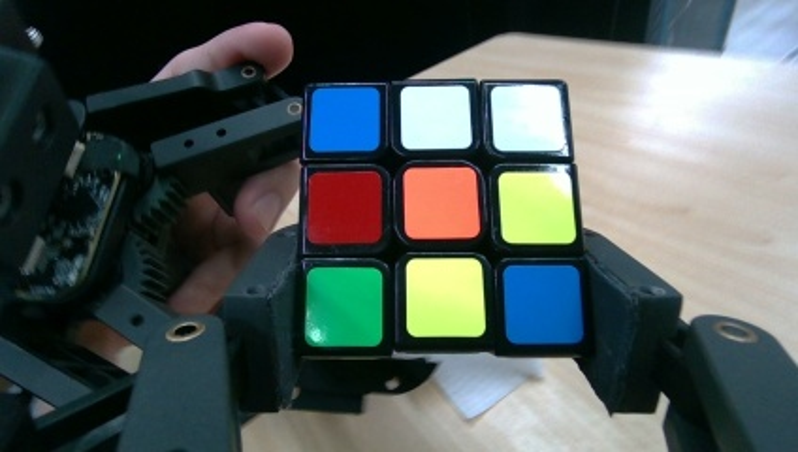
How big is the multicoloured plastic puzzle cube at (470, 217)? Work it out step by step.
Physical size ≈ 5.7 cm
Opposite edges: (302, 217), (578, 217)
Apparent size = 578 − 302 = 276 px
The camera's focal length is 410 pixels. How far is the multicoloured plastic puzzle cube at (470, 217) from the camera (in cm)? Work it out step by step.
Distance from the camera = focal length × physical size / apparent size = 410 × 5.7 / 276 = 8.5 cm
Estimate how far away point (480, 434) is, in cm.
18.0
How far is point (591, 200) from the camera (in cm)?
28.2
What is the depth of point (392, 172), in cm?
8.8
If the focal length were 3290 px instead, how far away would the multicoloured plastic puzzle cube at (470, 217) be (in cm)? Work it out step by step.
Distance from the camera = focal length × physical size / apparent size = 3290 × 5.7 / 276 = 67.9 cm
